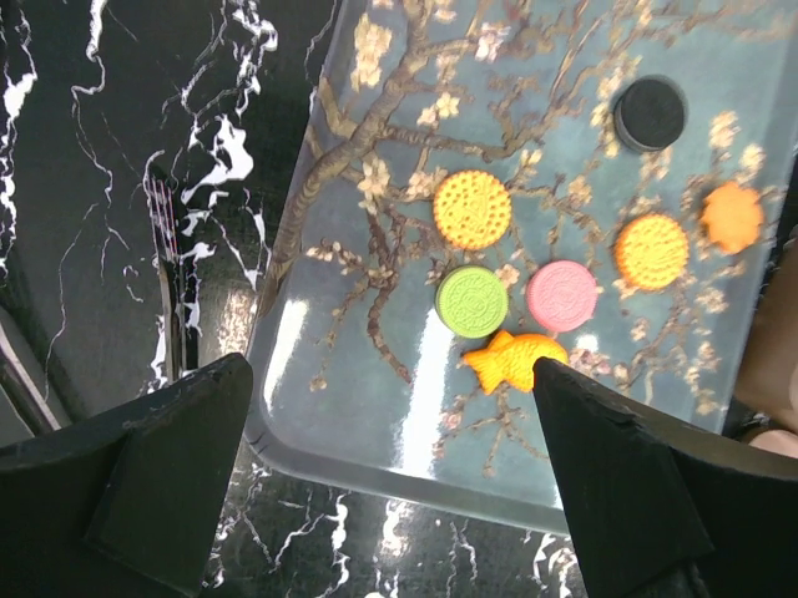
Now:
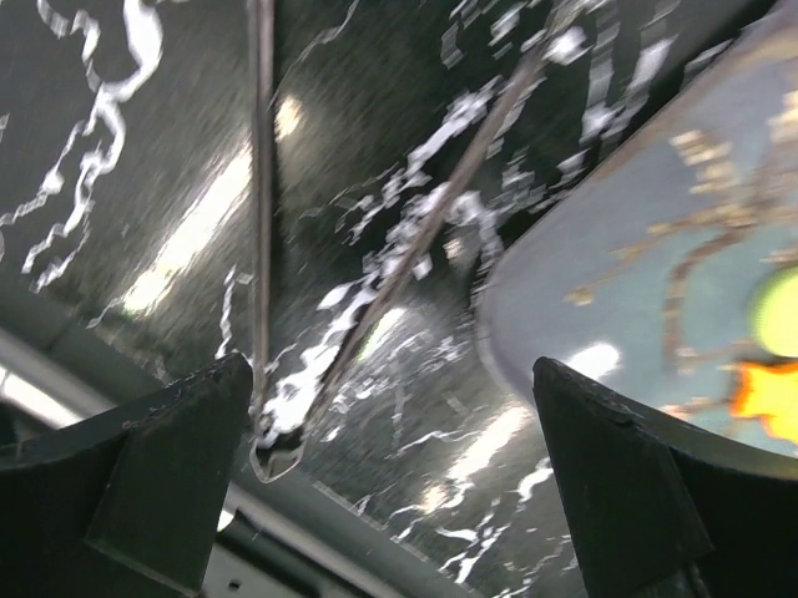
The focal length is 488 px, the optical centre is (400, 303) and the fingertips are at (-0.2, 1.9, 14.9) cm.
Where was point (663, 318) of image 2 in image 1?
[387, 361]
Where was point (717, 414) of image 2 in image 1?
[480, 399]
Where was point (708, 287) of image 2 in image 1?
[399, 325]
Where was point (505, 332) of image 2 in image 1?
[283, 433]
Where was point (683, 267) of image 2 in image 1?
[372, 323]
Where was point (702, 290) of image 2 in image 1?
[397, 330]
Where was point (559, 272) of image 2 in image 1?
[293, 376]
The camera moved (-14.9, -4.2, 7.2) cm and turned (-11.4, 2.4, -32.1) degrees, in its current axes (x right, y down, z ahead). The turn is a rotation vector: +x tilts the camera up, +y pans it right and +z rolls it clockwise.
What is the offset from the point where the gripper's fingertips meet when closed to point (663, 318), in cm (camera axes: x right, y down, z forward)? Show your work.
Same point in image 1: (387, 361)
Lens distortion: small
Corrected for the turn = (387, 361) rotated by (11.4, -2.4, 32.1) degrees = (365, 247)
Parallax in x = 365 - 663 = -298 px
Pixels from centre = 365 - 400 = -35 px
Depth = (focal length * move right - pixels from centre * move ahead) / parallax = (488 * (-14.9) - (-35) * 7.2) / (-298) = (-7271.2 - (-252)) / (-298) = -7019.2 / (-298) = 23.6 cm
Right of the camera: about 12.9 cm
Down from the camera: about 0.7 cm
Offset = (right, down, depth) - fingertips = (12.9, 0.7, 23.6) - (-0.2, 1.9, 14.9) = (13.1, -1.2, 8.7) cm
Would the fingertips close on that exact spot? no
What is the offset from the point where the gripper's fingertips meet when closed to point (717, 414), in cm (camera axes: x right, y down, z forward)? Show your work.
Same point in image 1: (480, 399)
Lens distortion: small
Corrected for the turn = (480, 399) rotated by (11.4, -2.4, 32.1) degrees = (423, 327)
Parallax in x = 423 - 717 = -294 px
Pixels from centre = 423 - 400 = 23 px
Depth = (focal length * move right - pixels from centre * move ahead) / parallax = (488 * (-14.9) - 23 * 7.2) / (-294) = (-7271.2 - 165.6) / (-294) = -7436.8 / (-294) = 25.3 cm
Right of the camera: about 16.7 cm
Down from the camera: about 5.8 cm
Offset = (right, down, depth) - fingertips = (16.7, 5.8, 25.3) - (-0.2, 1.9, 14.9) = (16.9, 3.9, 10.4) cm
Would the fingertips close on that exact spot? no
